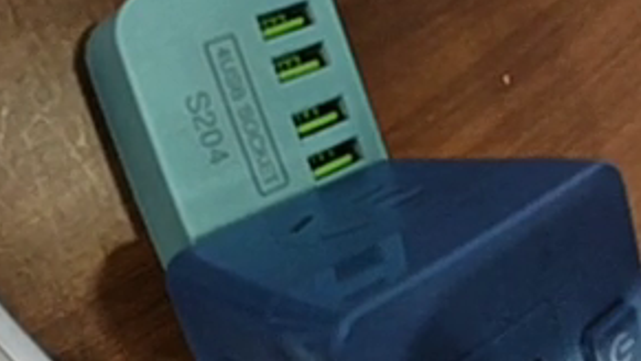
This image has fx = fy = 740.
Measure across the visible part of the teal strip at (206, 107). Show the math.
Actual size ≈ 5.5 cm
Edges: (112, 141), (353, 55)
Size in the image = √((353 - 112)² + (141 - 55)²) = 256 px
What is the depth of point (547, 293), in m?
0.101
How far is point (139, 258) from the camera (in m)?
0.159
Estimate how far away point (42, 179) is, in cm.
15.0
